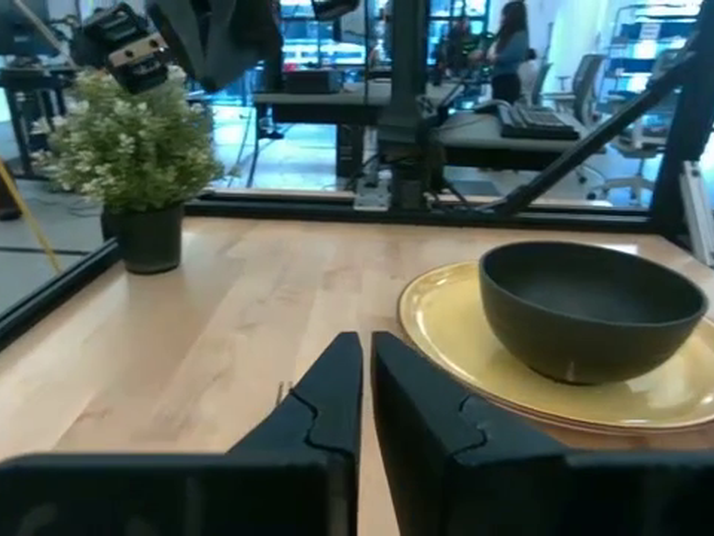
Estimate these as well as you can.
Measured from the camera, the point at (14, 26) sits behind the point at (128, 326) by 294.0 centimeters.
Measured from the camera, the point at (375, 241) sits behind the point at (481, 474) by 60.1 centimeters.
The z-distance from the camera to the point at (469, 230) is 70.7 centimeters.
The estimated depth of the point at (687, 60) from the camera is 62.9 centimeters.
